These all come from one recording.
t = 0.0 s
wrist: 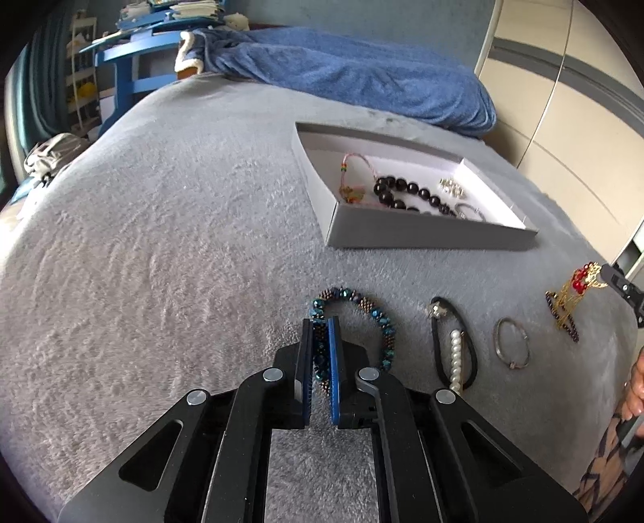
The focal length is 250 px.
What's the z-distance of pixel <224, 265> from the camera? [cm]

14.5 cm

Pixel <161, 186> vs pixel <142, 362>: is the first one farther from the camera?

yes

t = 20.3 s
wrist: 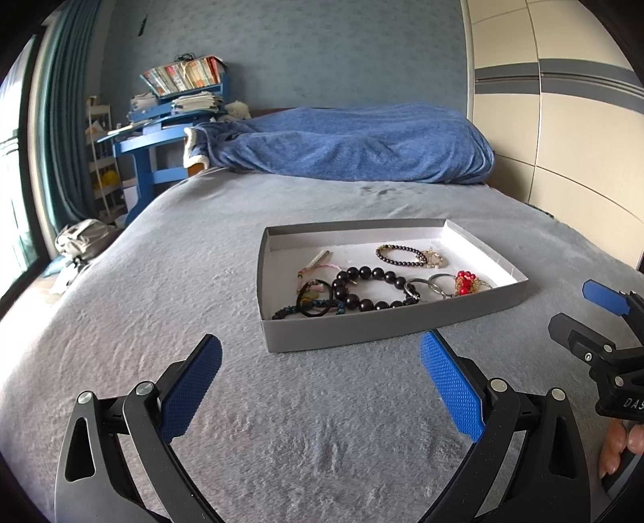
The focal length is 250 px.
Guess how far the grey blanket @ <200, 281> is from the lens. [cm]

27.4 cm

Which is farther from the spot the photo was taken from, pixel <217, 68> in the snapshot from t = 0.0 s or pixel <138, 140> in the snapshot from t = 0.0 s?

pixel <217, 68> in the snapshot from t = 0.0 s

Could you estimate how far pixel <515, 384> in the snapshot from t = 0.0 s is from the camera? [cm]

12.0 cm

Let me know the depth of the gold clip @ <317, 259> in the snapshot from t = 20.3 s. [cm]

31.3 cm

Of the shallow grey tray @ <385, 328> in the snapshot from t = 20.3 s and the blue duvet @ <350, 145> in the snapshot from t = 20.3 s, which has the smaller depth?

the shallow grey tray

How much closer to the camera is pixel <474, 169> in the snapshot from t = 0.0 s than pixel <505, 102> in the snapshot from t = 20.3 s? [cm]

78.1 cm

